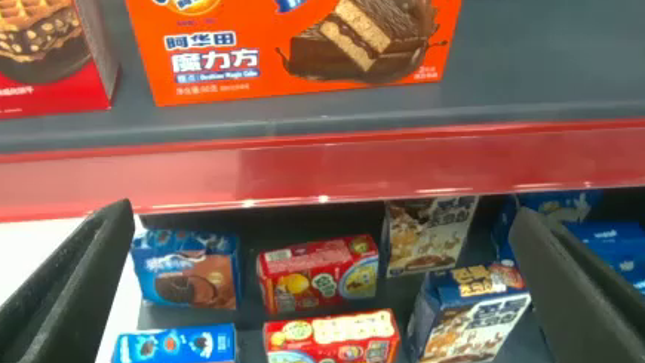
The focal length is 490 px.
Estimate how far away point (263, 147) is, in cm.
23.3
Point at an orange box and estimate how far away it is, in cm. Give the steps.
Location: (245, 36)
Edges: (138, 40), (450, 40)
Size in pixels = 450 - 138 = 312 px
True size ~ 15.0 cm
Distance = focal length * true size / size in pixels = 490 * 15.0 / 312 = 23.6 cm
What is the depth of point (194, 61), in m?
0.23
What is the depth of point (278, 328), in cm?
51.0
